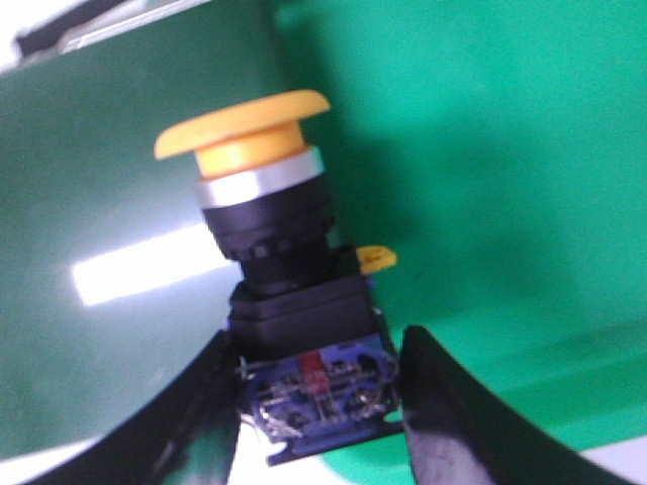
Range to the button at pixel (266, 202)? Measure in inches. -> 3.8 in.
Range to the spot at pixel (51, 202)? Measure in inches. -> 7.7 in.
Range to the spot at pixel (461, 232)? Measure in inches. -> 9.6 in.
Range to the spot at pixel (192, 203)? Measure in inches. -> 7.5 in.
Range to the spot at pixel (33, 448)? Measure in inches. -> 7.9 in.
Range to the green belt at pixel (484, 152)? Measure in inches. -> 9.5 in.
